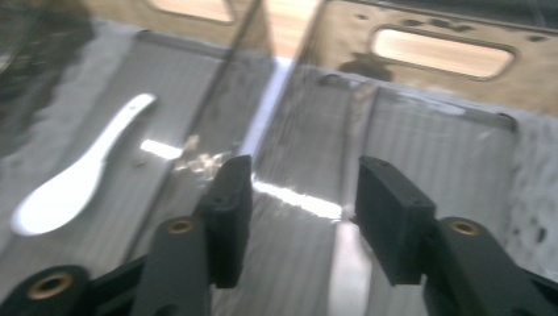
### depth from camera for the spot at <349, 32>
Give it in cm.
19.5 cm.

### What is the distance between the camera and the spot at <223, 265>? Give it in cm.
7.4 cm.

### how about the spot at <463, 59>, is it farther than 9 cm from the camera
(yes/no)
Yes.

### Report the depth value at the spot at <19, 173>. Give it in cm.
21.8 cm.

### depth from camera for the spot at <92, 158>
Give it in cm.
22.3 cm.

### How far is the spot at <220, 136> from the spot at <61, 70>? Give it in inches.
6.0 in.

